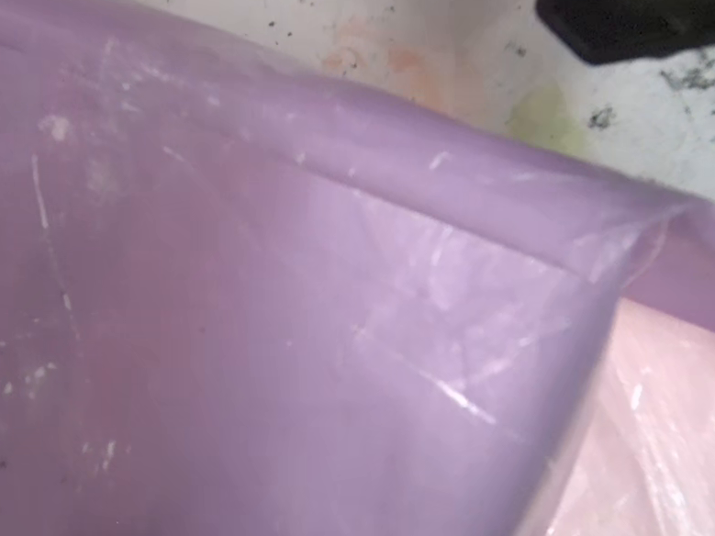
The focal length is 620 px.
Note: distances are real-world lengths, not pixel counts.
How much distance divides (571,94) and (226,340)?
0.104 meters

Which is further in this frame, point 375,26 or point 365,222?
point 375,26

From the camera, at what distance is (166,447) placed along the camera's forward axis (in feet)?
0.288

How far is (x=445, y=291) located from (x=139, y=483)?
0.051 meters

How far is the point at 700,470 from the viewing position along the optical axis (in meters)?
0.144

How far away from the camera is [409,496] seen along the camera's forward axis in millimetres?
80

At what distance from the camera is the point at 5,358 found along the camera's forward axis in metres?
0.095

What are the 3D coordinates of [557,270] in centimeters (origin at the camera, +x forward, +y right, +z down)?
(8.0, 2.4, 0.0)

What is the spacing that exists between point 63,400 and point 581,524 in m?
0.114

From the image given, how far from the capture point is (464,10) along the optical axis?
0.502 feet

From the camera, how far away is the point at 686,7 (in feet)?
0.310

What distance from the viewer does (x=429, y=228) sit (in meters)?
0.082

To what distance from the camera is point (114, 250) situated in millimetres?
91

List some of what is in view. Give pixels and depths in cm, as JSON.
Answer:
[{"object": "gift box", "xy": [16, 312], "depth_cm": 9.5}]

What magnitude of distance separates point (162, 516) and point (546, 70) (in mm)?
123

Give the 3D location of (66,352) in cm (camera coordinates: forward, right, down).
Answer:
(9.3, -4.6, 1.2)

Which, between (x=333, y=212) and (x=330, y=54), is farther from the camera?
(x=330, y=54)
